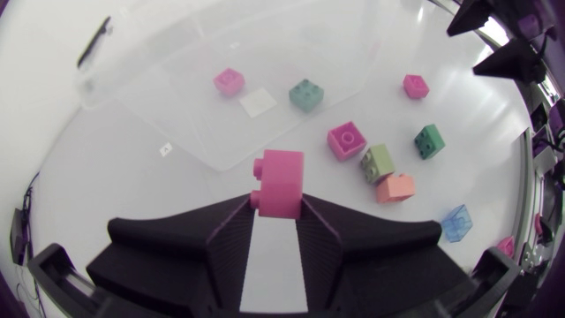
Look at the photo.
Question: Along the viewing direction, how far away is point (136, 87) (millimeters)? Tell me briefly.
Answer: From the lens, point (136, 87) is about 75 mm away.

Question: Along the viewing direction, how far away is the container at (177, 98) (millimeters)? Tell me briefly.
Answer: From the lens, the container at (177, 98) is about 104 mm away.

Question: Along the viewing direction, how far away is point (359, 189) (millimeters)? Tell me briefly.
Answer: From the lens, point (359, 189) is about 193 mm away.

